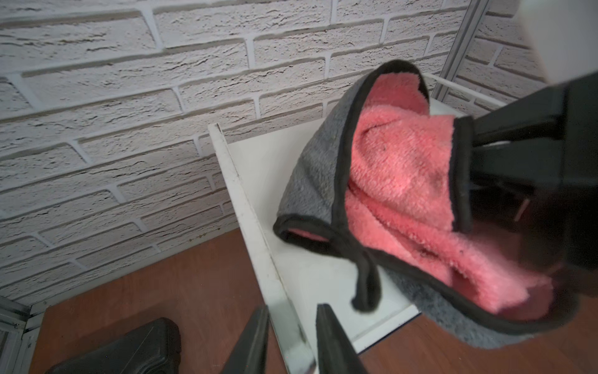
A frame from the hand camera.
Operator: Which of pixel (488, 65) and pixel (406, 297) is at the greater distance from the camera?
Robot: pixel (488, 65)
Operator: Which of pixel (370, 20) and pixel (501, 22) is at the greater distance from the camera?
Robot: pixel (501, 22)
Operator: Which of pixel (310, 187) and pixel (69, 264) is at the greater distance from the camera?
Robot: pixel (69, 264)
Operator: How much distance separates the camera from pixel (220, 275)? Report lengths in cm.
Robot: 49.1 cm
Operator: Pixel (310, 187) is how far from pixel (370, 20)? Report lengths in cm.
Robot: 44.9 cm
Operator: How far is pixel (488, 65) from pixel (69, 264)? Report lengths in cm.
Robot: 110.5 cm
